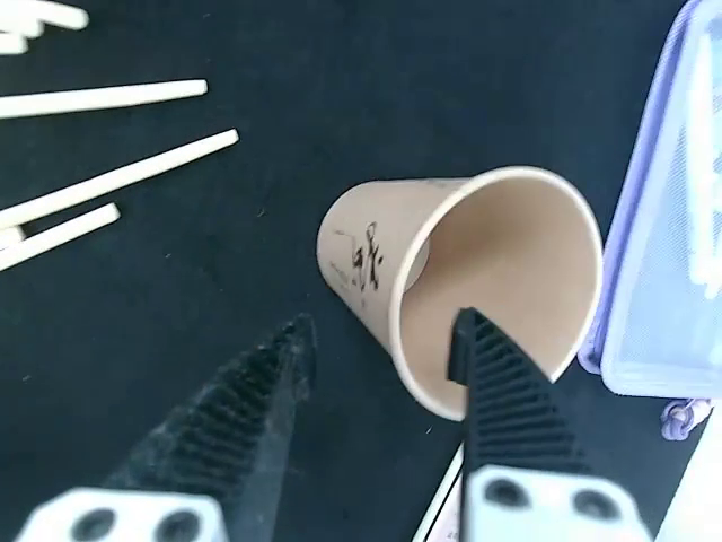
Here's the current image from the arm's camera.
The point at (681,427) and the purple tray at (660,247) sit about 11.4 cm from each other.
In the comparison between the purple tray at (660,247) and the point at (554,396), the closer to the camera is the point at (554,396).
From the viewpoint of this photo, the point at (491,155) is 23.1 cm away.
Looking through the camera, the point at (151,368) is about 19.4 cm away.
The camera is separated from the point at (631,285) by 27.1 cm.
